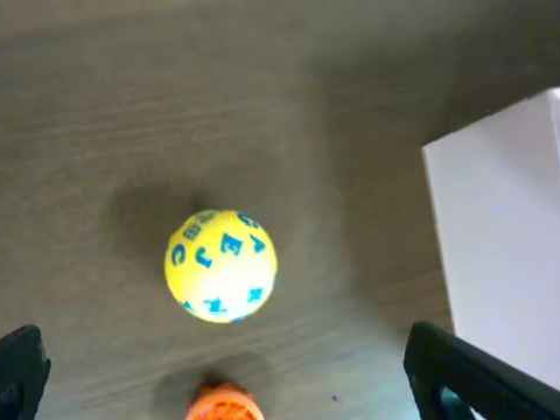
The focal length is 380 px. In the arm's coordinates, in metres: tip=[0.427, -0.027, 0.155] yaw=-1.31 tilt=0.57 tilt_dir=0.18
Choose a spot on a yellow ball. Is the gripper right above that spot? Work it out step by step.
Yellow ball: pixel (219, 261)
Going straight down, the gripper lands at: (217, 297)
Error right in the image ≈ 0.001 m
Error up in the image ≈ 0.019 m
Image right, in the arm's axes = (cos(yaw), sin(yaw)) = (cos(-1.31), sin(-1.31)) = (0.258, -0.966)
Image up, in the arm's axes = (-sin(yaw), cos(yaw)) = (0.966, 0.258)
Move = error right × image right + error up × image up = 0.001 × (0.258, -0.966) + 0.019 × (0.966, 0.258) = (0.019, 0.004) m
Goal = tip + move = (0.427, -0.027) + (0.019, 0.004) = (0.446, -0.023) m
Length of the move = √(0.019² + 0.004²) = 0.019 m
Lined up (within 0.02 m)? 0.019 < 0.02, so yes
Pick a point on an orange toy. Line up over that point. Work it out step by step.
Orange toy: pixel (224, 403)
Going straight down, the gripper lands at: (217, 297)
Error right in the image ≈ 0.007 m
Error up in the image ≈ -0.068 m
Image right, in the arm's axes = (cos(yaw), sin(yaw)) = (cos(-1.31), sin(-1.31)) = (0.258, -0.966)
Image up, in the arm's axes = (-sin(yaw), cos(yaw)) = (0.966, 0.258)
Move = error right × image right + error up × image up = 0.007 × (0.258, -0.966) + (-0.068) × (0.966, 0.258) = (-0.064, -0.024) m
Goal = tip + move = (0.427, -0.027) + (-0.064, -0.024) = (0.363, -0.051) m
Length of the move = √((-0.064)² + (-0.024)²) = 0.068 m
Already lined up (within 0.02 m)? 0.068 ≥ 0.02, so no
